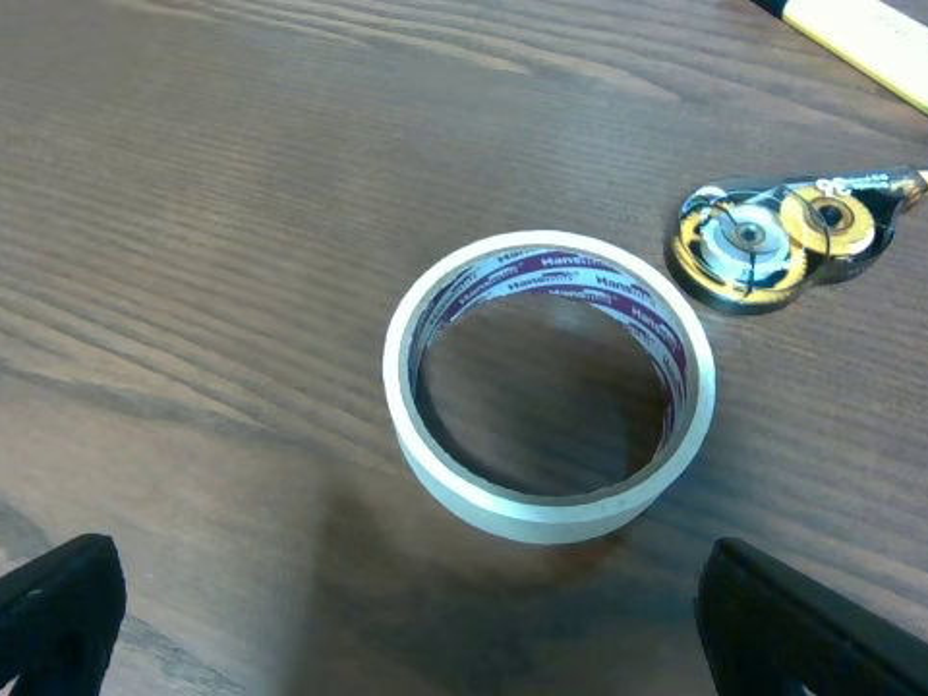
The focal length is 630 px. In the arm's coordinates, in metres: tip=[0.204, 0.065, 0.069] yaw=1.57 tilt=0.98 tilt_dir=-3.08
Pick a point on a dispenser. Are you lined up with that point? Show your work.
Dispenser: pixel (787, 225)
Spot straight below the gripper: (425, 628)
Gap right in the image ≈ 0.119 m
Gap up in the image ≈ 0.118 m
Image right, in the arm's axes = (cos(yaw), sin(yaw)) = (cos(1.57), sin(1.57)) = (0.001, 1.000)
Image up, in the arm's axes = (-sin(yaw), cos(yaw)) = (-1.000, 0.001)
Move = gap right * image right + gap up * image up = 0.119 * (0.001, 1.000) + 0.118 * (-1.000, 0.001) = (-0.118, 0.119) m
Goal = tip + move = (0.204, 0.065) + (-0.118, 0.119) = (0.086, 0.184) m
Length of the move = sqrt((-0.118)^2 + 0.119^2) = 0.168 m
Lined up (within 0.02 m)? 0.168 >= 0.02, so no
